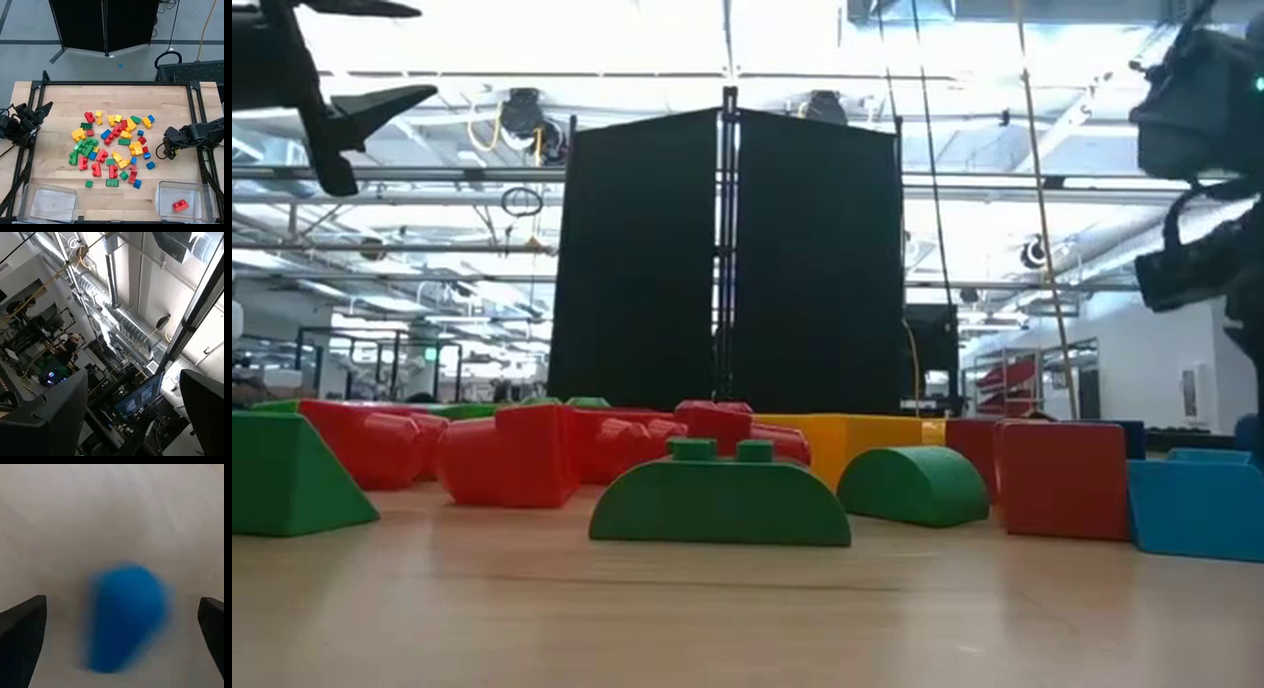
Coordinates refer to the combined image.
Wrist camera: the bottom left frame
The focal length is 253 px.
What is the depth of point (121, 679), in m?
0.14
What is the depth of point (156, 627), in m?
0.14
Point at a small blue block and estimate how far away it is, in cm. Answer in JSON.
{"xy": [126, 616], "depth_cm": 13.5}
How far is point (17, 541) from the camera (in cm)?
13.1
